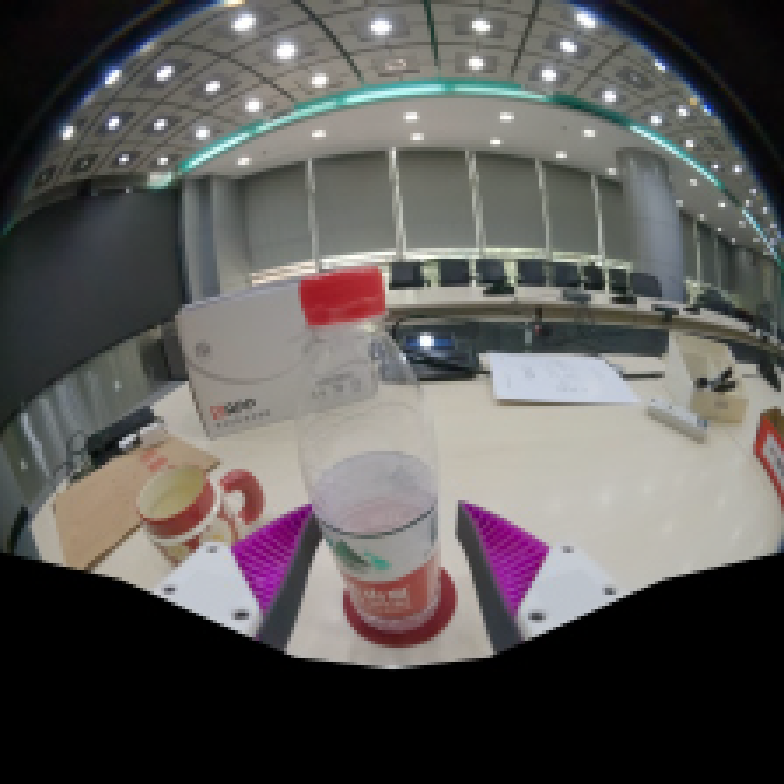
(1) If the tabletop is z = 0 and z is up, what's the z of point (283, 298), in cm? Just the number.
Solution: 20.1
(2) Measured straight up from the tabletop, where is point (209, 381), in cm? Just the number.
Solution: 10.0
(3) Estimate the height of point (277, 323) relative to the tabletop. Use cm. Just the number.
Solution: 16.5
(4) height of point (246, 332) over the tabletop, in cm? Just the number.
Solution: 16.2
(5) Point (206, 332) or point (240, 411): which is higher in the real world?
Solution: point (206, 332)
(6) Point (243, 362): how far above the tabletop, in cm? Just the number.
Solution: 11.5
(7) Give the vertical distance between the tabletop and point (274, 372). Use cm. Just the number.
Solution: 8.9
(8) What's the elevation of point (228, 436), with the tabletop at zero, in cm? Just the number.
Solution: 0.0
